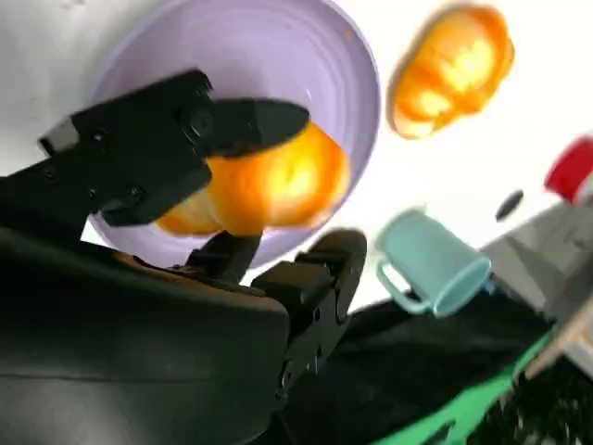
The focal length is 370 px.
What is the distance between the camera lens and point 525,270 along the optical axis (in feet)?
6.297

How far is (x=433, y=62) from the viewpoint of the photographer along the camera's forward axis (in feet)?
0.838

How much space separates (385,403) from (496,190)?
0.500 metres

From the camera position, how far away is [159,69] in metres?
0.179

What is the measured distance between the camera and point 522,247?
75.20 inches

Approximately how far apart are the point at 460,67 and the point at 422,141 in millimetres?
94

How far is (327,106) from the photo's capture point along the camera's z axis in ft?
0.823

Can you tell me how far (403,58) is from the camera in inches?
10.61

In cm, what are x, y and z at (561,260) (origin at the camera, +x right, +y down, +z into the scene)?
(129.1, 16.6, 174.9)

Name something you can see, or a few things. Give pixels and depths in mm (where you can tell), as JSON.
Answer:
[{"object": "roll", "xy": [269, 181]}, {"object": "plate", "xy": [241, 56], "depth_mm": 200}]

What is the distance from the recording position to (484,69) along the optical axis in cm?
25.6

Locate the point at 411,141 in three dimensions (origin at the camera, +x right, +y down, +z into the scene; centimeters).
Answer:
(10.5, -7.8, 33.1)

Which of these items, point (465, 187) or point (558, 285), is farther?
point (558, 285)

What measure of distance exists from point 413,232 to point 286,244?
162mm

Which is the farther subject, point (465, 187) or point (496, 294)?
point (496, 294)

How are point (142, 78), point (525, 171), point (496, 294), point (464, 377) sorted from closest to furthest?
point (142, 78) → point (525, 171) → point (464, 377) → point (496, 294)

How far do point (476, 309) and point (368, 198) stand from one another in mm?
732

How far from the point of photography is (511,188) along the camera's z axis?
0.514 metres
